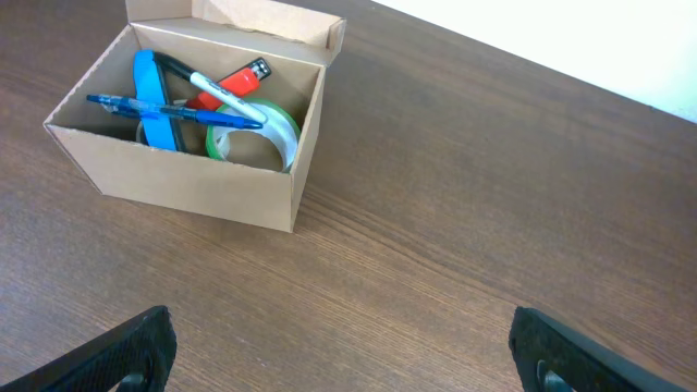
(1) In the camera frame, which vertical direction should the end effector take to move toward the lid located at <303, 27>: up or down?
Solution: up
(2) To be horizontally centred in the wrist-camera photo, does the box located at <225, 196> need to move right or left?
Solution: right
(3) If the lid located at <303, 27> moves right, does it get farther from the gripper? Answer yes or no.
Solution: No
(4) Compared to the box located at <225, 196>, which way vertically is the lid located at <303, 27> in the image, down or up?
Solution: up
